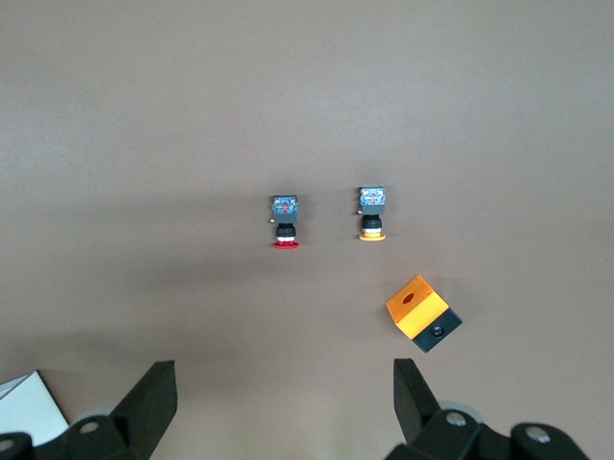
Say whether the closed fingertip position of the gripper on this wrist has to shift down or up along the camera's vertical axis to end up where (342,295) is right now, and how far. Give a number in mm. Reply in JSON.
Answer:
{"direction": "down", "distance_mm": 42}

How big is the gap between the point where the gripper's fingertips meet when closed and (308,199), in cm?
40.7

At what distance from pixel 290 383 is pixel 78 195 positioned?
1.472ft

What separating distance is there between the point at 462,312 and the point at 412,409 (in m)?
0.522

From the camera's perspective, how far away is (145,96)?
0.524m

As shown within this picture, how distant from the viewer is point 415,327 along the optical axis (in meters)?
0.519

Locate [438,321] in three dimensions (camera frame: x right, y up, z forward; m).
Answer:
(0.181, -0.126, 0.517)

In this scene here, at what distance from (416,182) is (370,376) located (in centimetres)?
32.8

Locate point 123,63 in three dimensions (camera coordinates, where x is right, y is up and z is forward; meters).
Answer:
(-0.260, 0.235, 0.514)

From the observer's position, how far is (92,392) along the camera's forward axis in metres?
0.625

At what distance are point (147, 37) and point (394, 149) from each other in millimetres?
379

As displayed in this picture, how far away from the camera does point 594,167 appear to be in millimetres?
544

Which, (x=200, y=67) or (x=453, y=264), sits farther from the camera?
(x=453, y=264)

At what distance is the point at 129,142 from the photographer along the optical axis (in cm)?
53.8

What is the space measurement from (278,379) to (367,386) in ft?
0.494

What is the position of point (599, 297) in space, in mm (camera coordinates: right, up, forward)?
(465, -106, 589)

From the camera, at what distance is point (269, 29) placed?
50.4 centimetres

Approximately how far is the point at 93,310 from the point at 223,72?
42.5 cm

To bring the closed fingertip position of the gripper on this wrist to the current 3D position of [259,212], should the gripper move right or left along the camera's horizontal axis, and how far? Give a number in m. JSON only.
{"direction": "left", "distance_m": 0.064}

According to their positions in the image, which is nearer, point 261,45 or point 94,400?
point 261,45

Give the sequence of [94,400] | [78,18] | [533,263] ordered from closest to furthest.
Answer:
[78,18], [533,263], [94,400]

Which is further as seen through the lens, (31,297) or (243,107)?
(31,297)

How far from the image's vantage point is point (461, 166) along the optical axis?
1.788ft

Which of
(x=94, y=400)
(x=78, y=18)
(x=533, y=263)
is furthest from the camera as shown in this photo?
(x=94, y=400)

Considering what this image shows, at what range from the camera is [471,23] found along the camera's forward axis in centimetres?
50.3

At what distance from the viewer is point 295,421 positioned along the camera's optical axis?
0.638 metres

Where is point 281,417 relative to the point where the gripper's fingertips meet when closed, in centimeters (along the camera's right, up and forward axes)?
(-3.6, -26.1, 47.2)
